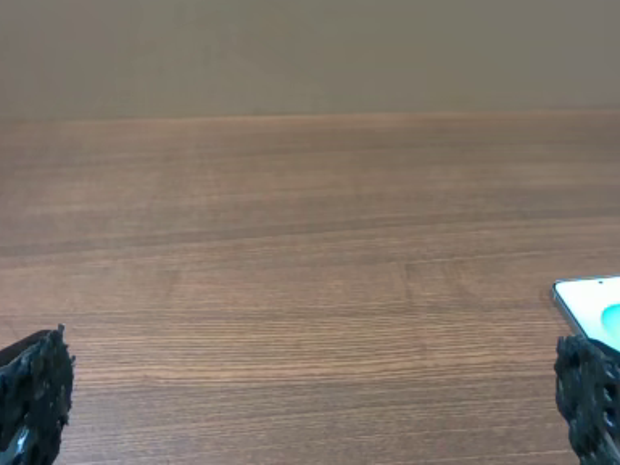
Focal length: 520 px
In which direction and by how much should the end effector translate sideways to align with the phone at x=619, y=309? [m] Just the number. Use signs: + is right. 0.190
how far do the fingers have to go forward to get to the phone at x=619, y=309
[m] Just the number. 0.191
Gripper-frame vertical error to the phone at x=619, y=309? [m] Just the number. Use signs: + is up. -0.151
